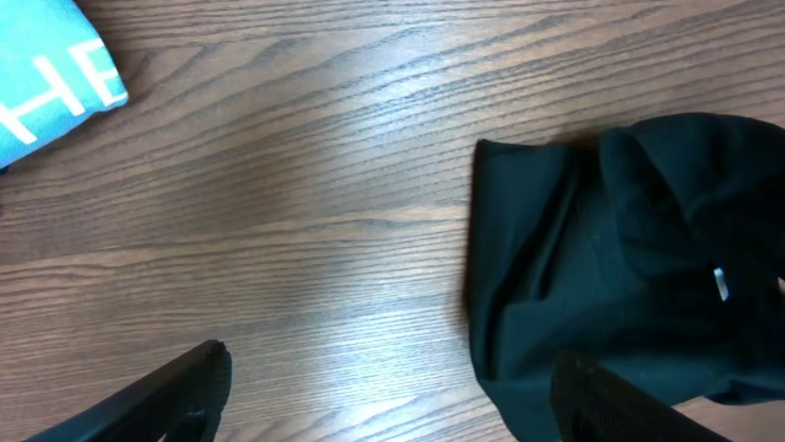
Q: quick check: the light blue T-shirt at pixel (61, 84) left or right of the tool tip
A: left
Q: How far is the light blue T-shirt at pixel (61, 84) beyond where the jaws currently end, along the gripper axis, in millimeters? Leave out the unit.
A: 126
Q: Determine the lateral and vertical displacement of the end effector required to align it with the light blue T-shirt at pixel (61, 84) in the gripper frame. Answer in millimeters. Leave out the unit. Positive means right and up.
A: [-157, 49]
